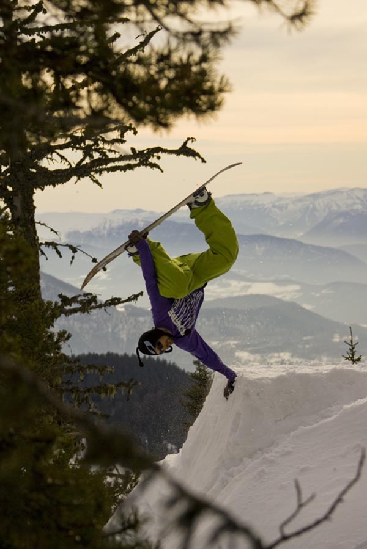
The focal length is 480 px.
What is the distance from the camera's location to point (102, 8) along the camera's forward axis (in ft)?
12.7

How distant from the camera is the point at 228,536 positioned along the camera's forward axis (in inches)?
79.6

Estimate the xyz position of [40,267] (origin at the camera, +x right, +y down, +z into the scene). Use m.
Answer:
(-2.65, -0.12, 8.97)

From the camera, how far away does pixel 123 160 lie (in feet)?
30.0

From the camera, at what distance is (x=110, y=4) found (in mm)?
3807

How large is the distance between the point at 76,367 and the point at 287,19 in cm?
685

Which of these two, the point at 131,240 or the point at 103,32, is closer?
the point at 103,32

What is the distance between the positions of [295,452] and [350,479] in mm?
1520

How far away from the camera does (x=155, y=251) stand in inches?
301

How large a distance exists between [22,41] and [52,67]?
294mm

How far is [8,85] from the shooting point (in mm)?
3225

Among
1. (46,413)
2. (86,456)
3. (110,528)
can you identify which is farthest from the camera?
(46,413)

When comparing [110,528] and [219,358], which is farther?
[219,358]

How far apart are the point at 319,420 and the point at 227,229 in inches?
139

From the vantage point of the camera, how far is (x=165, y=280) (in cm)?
769

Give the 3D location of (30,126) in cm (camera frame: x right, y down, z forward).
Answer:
(-115, -111, 363)

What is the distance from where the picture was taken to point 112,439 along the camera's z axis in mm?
2107

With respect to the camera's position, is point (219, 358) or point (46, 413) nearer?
point (46, 413)

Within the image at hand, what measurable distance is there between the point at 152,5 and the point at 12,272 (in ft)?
8.15

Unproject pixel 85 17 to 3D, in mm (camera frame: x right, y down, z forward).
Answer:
(-805, -2124, 3998)

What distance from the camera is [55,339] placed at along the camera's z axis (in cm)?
793

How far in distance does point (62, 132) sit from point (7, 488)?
8.02 ft

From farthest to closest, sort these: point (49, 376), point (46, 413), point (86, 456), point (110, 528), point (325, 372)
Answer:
point (325, 372)
point (49, 376)
point (46, 413)
point (110, 528)
point (86, 456)
